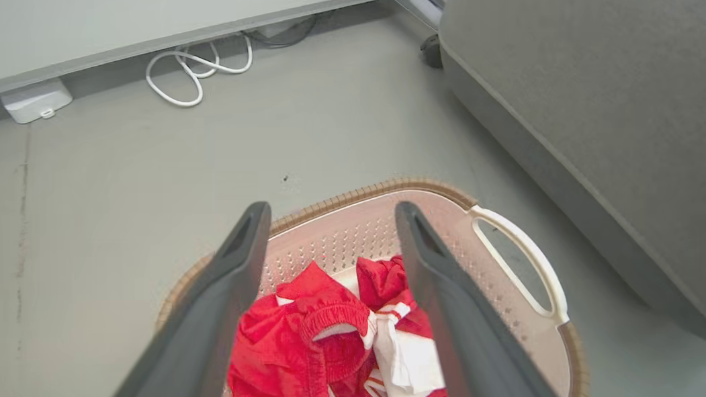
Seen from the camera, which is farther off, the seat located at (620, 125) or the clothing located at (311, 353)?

The seat.

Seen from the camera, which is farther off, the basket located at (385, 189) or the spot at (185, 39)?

The spot at (185, 39).

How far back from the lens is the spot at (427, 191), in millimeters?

Approximately 315 mm.

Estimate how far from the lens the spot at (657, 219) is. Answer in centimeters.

Approximately 31.3 cm.

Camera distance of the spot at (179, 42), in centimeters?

Approximately 53.9 cm.

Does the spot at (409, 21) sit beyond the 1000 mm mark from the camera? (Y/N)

N.

